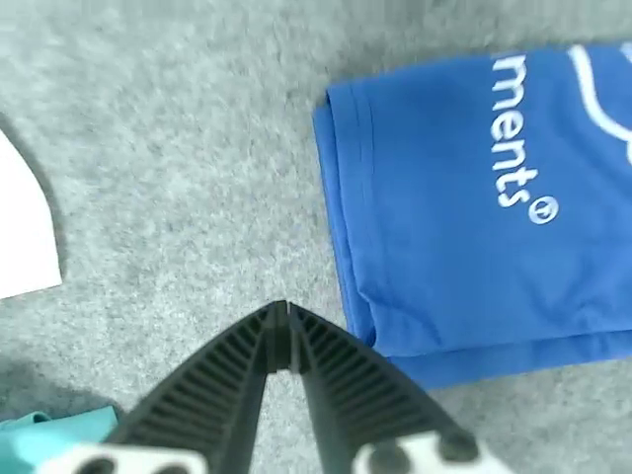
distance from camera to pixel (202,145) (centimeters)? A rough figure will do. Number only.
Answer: 22
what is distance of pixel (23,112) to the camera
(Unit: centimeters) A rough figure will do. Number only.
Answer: 22
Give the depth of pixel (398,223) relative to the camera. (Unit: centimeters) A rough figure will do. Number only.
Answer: 22
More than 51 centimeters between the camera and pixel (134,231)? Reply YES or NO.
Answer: NO.
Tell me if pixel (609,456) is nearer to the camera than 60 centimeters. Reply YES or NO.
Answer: YES.
